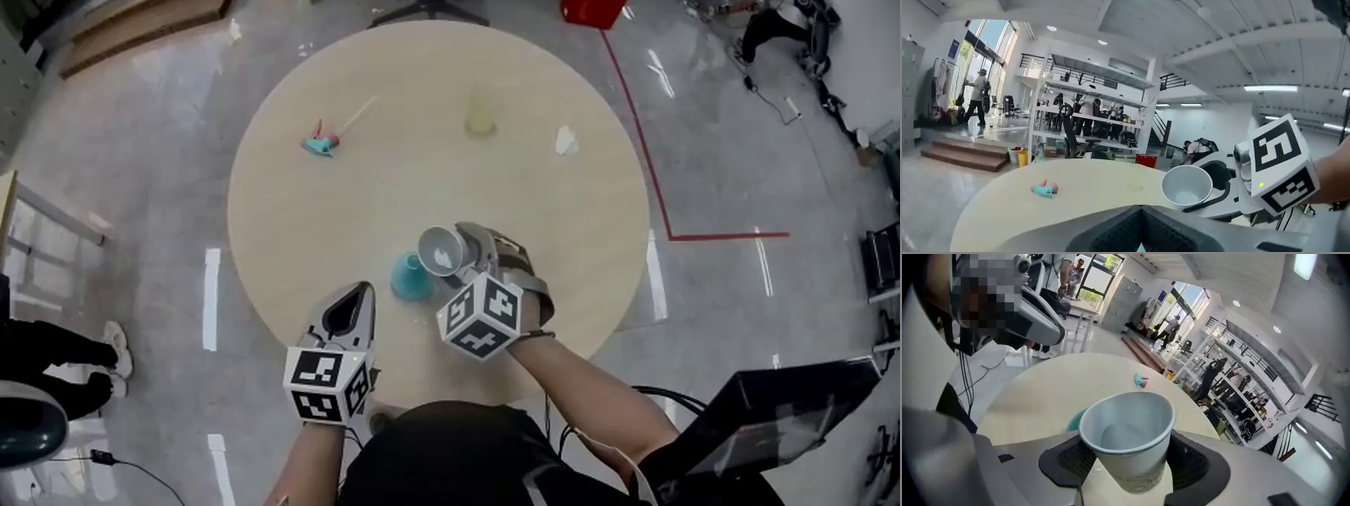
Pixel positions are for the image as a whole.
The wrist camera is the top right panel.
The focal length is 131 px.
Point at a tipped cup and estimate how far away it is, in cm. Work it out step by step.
Location: (1187, 185)
Endpoints: (1162, 193), (1211, 177)
Size in the image = √((1211 − 1162)² + (193 − 177)²) = 52 px
Actual size ≈ 7.9 cm
Distance from the camera = focal length × actual size / size in the image = 131 × 7.9 / 52 = 19.9 cm
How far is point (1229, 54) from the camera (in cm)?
202.6
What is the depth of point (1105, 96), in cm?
210.4
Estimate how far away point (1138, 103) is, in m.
2.299
